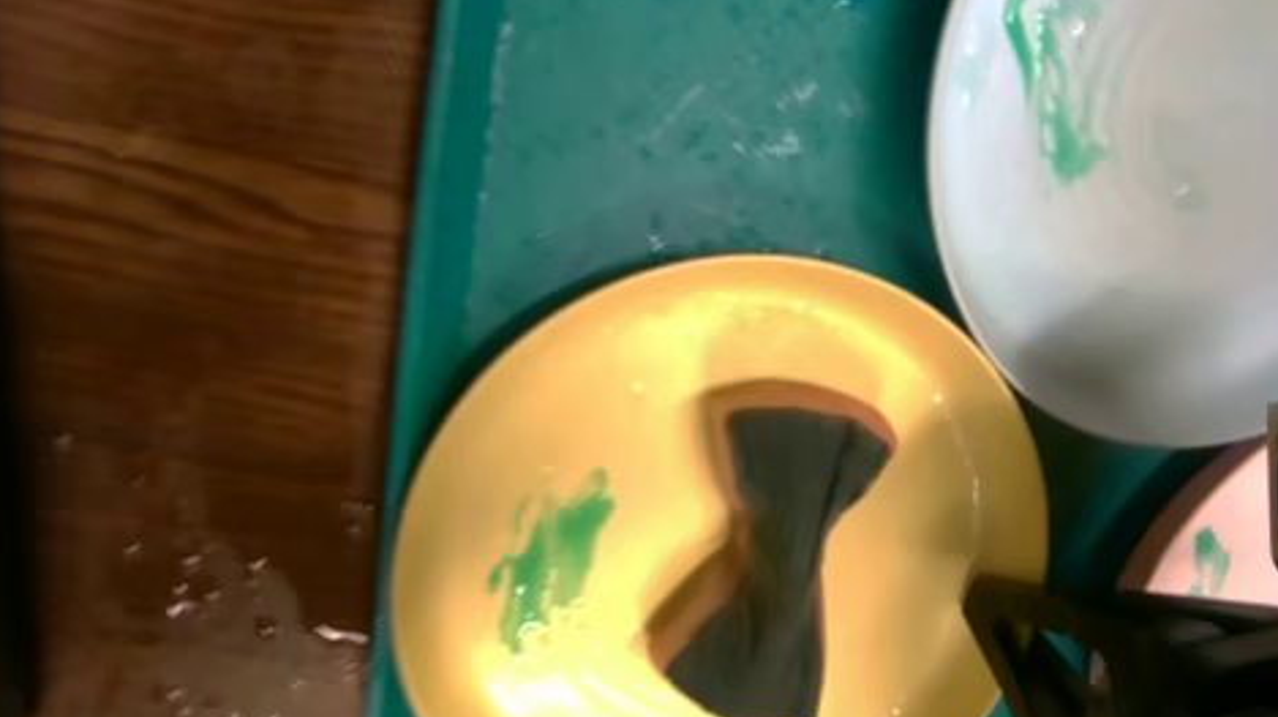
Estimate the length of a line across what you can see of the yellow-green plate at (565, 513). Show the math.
True span ~ 18.7 cm
Edges: (396, 564), (1042, 564)
Span in the image = 1042 - 396 = 646 px
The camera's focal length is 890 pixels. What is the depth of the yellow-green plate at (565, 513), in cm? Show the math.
Distance from the camera = focal length * true span / span in the image = 890 * 18.7 / 646 = 25.8 cm
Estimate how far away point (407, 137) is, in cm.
21.7
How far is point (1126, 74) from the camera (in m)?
0.232
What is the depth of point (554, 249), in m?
0.229
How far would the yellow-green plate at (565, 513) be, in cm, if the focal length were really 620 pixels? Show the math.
Distance from the camera = focal length * true span / span in the image = 620 * 18.7 / 646 = 17.9 cm
